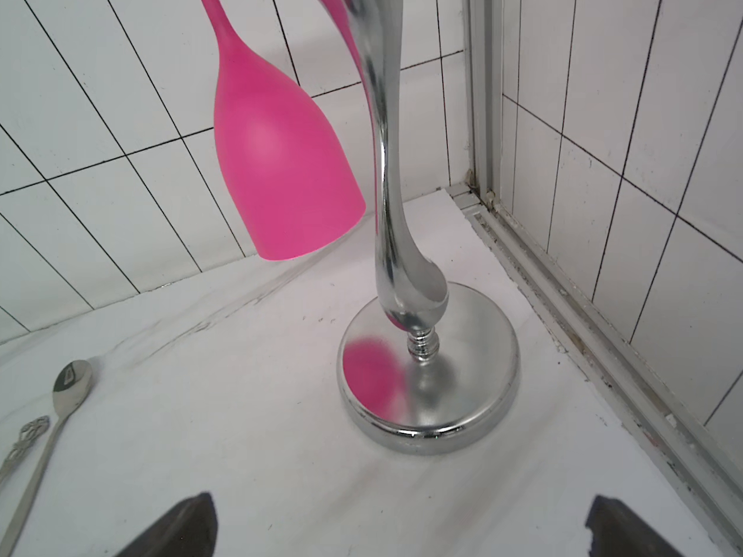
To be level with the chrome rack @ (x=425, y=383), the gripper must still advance 0.174 m.
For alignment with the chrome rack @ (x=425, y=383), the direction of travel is right.
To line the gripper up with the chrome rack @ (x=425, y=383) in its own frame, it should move 0.017 m to the right and 0.099 m down.
